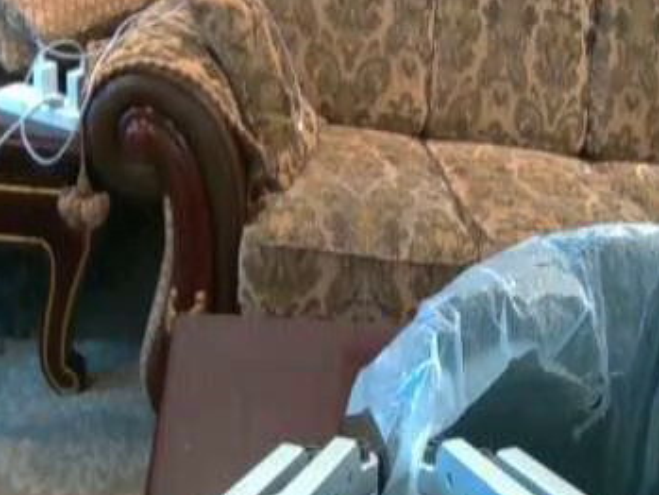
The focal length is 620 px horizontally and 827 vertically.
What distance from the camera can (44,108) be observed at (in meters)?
1.278

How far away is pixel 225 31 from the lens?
51.48 inches

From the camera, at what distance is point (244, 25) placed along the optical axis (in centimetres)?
132.2

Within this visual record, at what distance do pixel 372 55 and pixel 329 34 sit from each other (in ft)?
0.433

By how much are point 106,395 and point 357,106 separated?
868 mm

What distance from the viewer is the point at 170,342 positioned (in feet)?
2.733

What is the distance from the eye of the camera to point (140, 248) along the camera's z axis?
134.8 cm

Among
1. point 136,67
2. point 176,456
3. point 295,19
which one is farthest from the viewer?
point 295,19

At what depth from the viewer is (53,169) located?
4.075 feet

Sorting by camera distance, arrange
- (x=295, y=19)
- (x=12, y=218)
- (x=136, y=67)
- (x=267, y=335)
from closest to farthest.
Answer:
1. (x=267, y=335)
2. (x=136, y=67)
3. (x=12, y=218)
4. (x=295, y=19)

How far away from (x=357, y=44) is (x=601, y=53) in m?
0.767

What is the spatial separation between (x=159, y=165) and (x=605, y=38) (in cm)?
137.9

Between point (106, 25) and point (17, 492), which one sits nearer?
point (17, 492)

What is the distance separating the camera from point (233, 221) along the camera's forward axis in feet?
4.153

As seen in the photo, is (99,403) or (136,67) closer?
(136,67)

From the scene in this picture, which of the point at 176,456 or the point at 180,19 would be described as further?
the point at 180,19

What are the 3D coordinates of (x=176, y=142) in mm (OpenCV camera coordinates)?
(-293, -154, 1191)

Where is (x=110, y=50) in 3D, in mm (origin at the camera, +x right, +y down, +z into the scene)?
(-431, -295, 1222)

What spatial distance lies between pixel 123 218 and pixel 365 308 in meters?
0.536

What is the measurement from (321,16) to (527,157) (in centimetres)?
66.1

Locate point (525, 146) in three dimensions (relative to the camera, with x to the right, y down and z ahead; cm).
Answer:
(60.0, -23.2, 181.8)

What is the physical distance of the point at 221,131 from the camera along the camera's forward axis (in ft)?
3.984

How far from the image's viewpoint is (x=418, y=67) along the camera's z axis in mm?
1753
